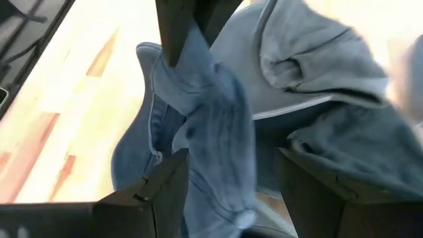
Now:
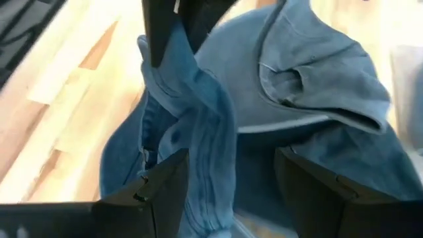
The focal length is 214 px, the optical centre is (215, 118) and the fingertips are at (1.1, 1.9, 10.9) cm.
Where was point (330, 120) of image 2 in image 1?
[333, 101]
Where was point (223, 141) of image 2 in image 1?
[241, 128]
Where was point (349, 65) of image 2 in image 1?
[346, 49]
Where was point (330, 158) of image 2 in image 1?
[337, 137]
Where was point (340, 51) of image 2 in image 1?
[336, 37]
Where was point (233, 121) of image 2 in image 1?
[249, 108]
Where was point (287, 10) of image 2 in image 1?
[282, 3]
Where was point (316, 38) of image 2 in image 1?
[311, 27]
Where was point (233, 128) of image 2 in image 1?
[249, 114]
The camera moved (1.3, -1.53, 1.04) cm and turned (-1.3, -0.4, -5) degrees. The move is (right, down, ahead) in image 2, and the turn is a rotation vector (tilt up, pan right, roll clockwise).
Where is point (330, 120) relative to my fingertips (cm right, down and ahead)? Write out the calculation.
Same point in image 1: (333, 101)
Lens distortion: small
Corrected for the turn = (333, 101) rotated by (1.3, 0.4, 5) degrees = (336, 107)
Shift in y = 107 - 120 = -13 px
Pixels from centre = 107 - 118 = -11 px
Depth = (focal length * move down - pixels from centre * move ahead) / shift = (214 * (-1.53) - (-11) * 1.04) / (-13) = (-327.42 - (-11.44)) / (-13) = -315.98 / (-13) = 24.3 cm
Right of the camera = (x - centre x) * depth / focal length = (330 - 215) * 24.3 / 214 = 13.1 cm
Down from the camera = (y - centre y) * depth / focal length = (120 - 118) * 24.3 / 214 = 0.2 cm
Offset = (right, down, depth) - fingertips = (13.1, 0.2, 24.3) - (1.1, 1.9, 10.9) = (12.0, -1.7, 13.4) cm
Would the fingertips close on that exact spot? no
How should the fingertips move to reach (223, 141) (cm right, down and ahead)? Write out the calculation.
Same point in image 1: (241, 128)
Lens distortion: small
Corrected for the turn = (241, 128) rotated by (1.3, 0.4, 5) degrees = (242, 125)
Shift in x = 242 - 223 = 19 px
Pixels from centre = 242 - 215 = 27 px
Depth = (focal length * move right - pixels from centre * move ahead) / shift = (214 * 1.3 - 27 * 1.04) / 19 = (278.2 - 28.08) / 19 = 250.12 / 19 = 13.2 cm
Right of the camera = (x - centre x) * depth / focal length = (223 - 215) * 13.2 / 214 = 0.5 cm
Down from the camera = (y - centre y) * depth / focal length = (141 - 118) * 13.2 / 214 = 1.4 cm
Offset = (right, down, depth) - fingertips = (0.5, 1.4, 13.2) - (1.1, 1.9, 10.9) = (-0.6, -0.5, 2.3) cm
Would the fingertips close on that exact spot? no
